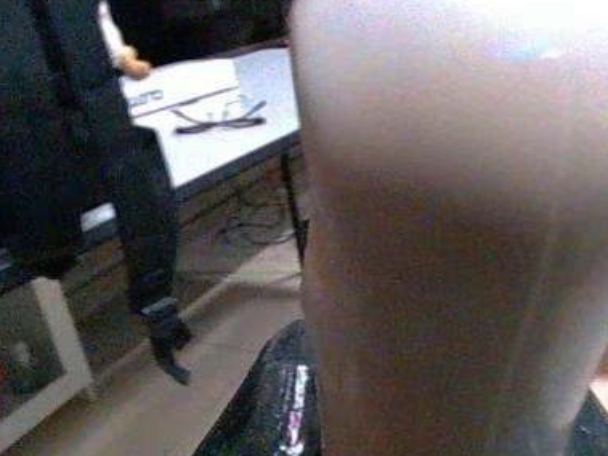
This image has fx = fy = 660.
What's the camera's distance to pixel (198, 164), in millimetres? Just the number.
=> 735
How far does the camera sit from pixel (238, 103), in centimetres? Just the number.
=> 100.6
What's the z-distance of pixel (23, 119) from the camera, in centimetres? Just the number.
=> 45.4
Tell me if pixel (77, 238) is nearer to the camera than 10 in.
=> no
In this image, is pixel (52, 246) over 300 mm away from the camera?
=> yes
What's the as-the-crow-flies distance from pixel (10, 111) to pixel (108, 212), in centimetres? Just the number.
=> 11.5
